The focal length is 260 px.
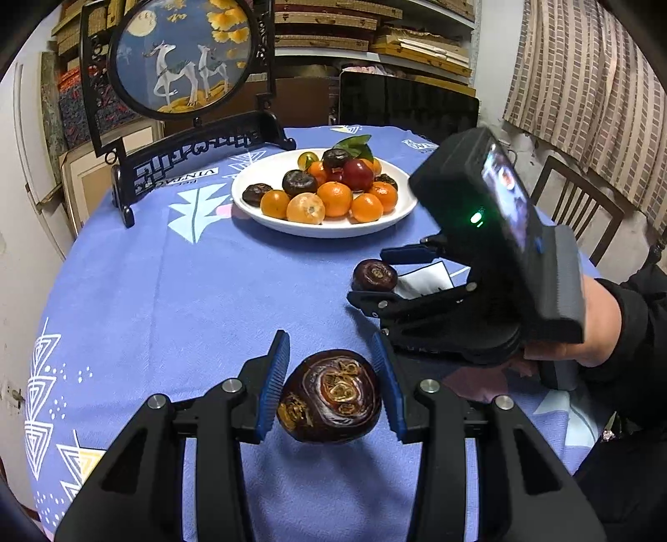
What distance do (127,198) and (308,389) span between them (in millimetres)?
455

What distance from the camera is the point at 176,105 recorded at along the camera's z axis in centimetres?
32.3

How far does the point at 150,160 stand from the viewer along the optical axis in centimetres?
34.3

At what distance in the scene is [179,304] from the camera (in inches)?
8.38

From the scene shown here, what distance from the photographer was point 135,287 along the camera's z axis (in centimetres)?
22.2

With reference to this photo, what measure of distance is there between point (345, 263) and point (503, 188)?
19.0 cm

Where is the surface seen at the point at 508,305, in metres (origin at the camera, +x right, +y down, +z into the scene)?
(0.084, 0.015, 0.099)

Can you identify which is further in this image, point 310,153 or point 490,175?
point 310,153

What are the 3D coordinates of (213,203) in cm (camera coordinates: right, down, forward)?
(-17.4, -10.7, 34.4)

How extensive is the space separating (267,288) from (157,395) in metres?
0.172

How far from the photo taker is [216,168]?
17.51 inches

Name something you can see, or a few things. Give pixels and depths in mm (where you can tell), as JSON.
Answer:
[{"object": "wooden chair", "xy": [580, 204]}, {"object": "black stand", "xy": [261, 130], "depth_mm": 514}, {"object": "large dark brown fruit", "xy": [332, 402], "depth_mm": 89}, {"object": "dark screen", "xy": [409, 109], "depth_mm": 1148}]

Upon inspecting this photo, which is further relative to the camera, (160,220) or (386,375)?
(160,220)

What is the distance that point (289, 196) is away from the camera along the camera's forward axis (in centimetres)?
28.6

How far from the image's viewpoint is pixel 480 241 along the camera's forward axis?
0.088 meters

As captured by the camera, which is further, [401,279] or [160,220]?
[160,220]

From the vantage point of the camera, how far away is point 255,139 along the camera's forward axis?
517 mm
